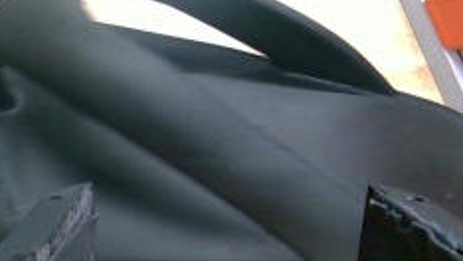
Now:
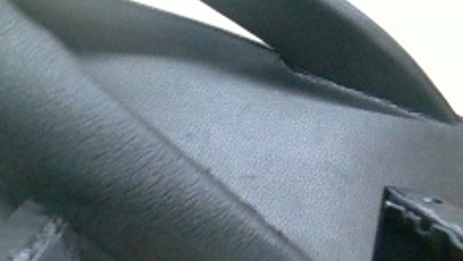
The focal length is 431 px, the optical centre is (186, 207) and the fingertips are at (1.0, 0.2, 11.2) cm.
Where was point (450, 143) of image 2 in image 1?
[393, 110]
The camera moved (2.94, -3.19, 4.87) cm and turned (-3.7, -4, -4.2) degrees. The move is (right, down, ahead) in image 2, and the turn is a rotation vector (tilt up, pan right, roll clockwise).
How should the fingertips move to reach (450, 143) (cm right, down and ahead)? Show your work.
Match in image 1: (393, 110)
Lens distortion: small
With the camera's turn undone = (393, 110) rotated by (3.7, 4, 4.2) degrees = (443, 94)
Disparity in y = 94 - 143 = -49 px
Pixels from centre = 94 - 207 = -113 px
Depth = (focal length * move down - pixels from centre * move ahead) / disparity = (431 * (-3.19) - (-113) * 4.87) / (-49) = (-1374.89 - (-550.31)) / (-49) = -824.58 / (-49) = 16.8 cm
Right of the camera = (x - centre x) * depth / focal length = (450 - 186) * 16.8 / 431 = 10.3 cm
Down from the camera = (y - centre y) * depth / focal length = (143 - 207) * 16.8 / 431 = -2.5 cm
Offset = (right, down, depth) - fingertips = (10.3, -2.5, 16.8) - (1.0, 0.2, 11.2) = (9.3, -2.7, 5.6) cm
Between the fingers? no
